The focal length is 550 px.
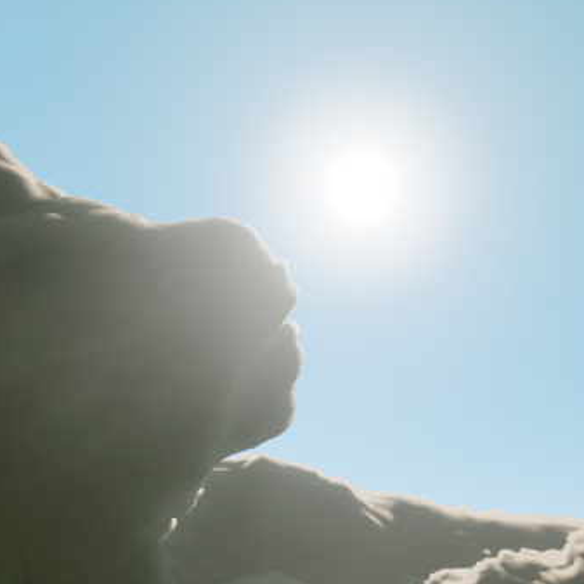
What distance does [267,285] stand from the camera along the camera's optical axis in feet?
85.8

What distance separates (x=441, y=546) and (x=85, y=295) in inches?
2148

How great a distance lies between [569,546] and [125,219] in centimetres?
3570

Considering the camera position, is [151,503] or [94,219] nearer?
[151,503]

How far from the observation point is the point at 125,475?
17583mm

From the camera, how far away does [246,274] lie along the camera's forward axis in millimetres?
25153

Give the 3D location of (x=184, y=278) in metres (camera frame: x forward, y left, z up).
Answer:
(22.16, 4.27, 0.45)

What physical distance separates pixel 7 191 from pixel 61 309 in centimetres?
1005

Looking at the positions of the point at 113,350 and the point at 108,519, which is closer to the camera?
the point at 108,519

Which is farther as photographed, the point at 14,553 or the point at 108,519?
the point at 108,519

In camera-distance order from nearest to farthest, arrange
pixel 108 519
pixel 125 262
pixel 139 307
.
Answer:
pixel 108 519
pixel 139 307
pixel 125 262

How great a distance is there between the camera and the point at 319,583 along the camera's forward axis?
1992 inches

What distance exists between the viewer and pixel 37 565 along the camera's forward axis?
14.2 metres

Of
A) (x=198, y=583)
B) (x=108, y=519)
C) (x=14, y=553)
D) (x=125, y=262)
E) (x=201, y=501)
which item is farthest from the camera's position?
(x=201, y=501)

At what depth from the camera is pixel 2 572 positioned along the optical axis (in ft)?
43.5

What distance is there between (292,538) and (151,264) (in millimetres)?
42082

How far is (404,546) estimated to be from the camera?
5703 centimetres

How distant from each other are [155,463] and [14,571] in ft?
18.0

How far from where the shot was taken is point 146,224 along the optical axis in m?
23.9

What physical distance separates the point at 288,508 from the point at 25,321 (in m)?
44.0

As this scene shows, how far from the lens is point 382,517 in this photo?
59.2 m

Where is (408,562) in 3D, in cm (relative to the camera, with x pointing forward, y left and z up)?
(5679, -1236, -2901)

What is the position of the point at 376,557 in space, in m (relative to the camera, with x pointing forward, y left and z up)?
(56.44, -8.96, -28.25)
